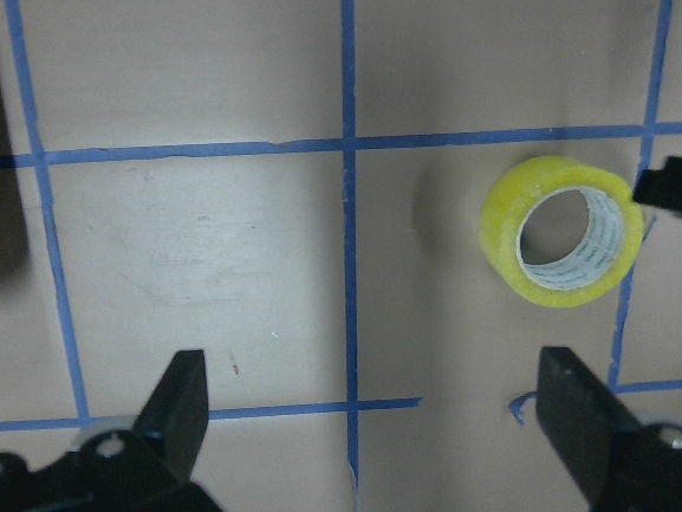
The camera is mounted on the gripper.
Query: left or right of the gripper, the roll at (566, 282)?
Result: Right.
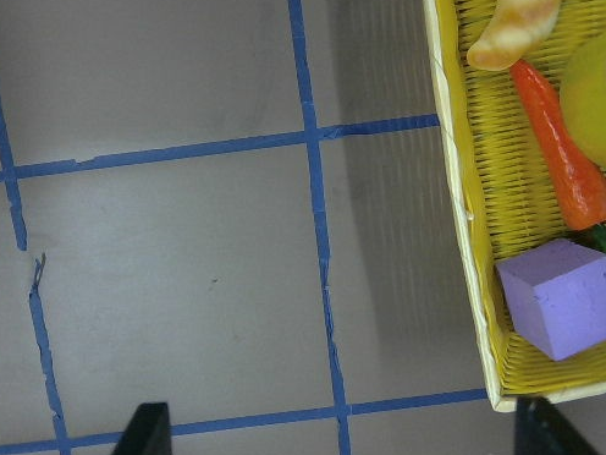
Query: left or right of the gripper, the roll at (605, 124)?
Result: Right.
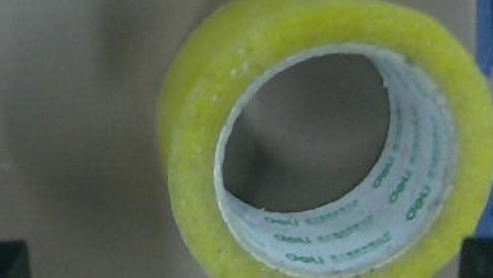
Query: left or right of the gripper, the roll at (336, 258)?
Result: Right.
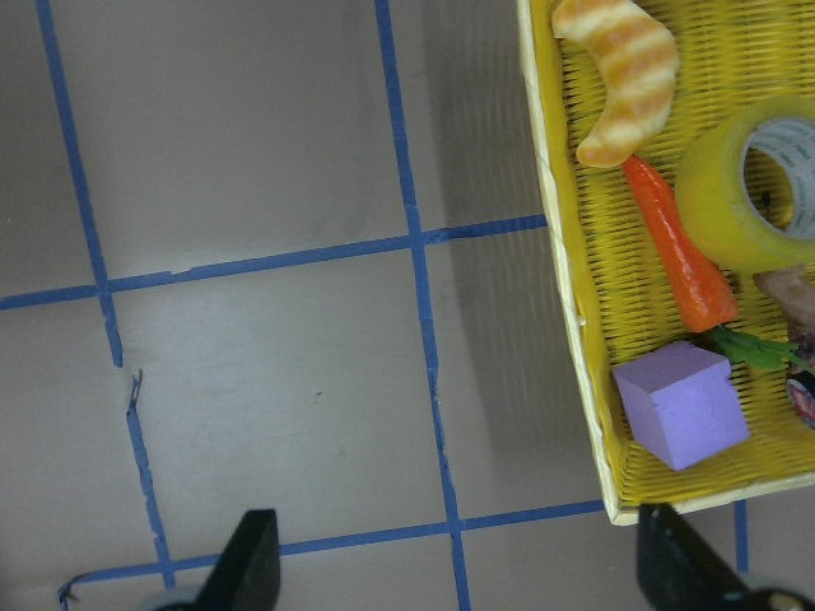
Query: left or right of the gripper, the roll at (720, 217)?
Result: Right.
